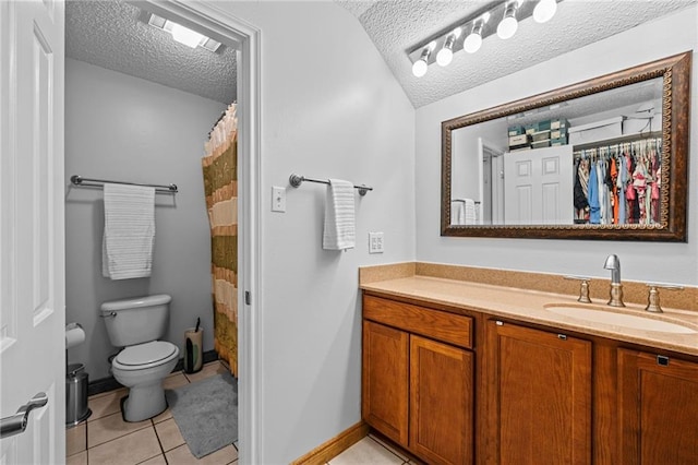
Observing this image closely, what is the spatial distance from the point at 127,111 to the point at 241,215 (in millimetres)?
1792

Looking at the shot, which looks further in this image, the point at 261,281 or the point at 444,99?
the point at 444,99

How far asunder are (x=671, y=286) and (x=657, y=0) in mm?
1157

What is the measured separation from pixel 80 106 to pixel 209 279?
1.58 metres

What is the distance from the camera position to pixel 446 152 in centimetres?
200

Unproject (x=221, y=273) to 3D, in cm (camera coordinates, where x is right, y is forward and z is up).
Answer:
(-93, 233, -30)

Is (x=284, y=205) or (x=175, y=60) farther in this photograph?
(x=175, y=60)

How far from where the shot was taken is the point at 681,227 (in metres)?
1.28

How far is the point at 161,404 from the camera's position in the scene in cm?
201

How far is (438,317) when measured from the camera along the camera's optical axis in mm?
1442

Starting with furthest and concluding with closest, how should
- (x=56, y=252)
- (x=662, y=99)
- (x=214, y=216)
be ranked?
(x=214, y=216), (x=662, y=99), (x=56, y=252)

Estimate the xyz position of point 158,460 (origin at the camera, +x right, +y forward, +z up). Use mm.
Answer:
(-959, 1604, -1146)

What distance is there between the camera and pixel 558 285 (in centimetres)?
157

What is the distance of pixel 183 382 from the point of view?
2395 millimetres

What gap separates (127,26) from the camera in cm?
189

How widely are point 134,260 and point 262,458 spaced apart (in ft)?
5.55

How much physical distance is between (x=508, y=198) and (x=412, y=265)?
2.39ft

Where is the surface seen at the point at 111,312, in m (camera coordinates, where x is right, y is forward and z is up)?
(-1.63, 2.19, -0.55)

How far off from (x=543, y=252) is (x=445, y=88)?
1.12m

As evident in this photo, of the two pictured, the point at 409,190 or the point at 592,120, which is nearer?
the point at 592,120

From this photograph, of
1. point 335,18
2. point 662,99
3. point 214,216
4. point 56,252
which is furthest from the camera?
point 214,216

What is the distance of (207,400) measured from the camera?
215cm

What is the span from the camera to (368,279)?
1.83 meters
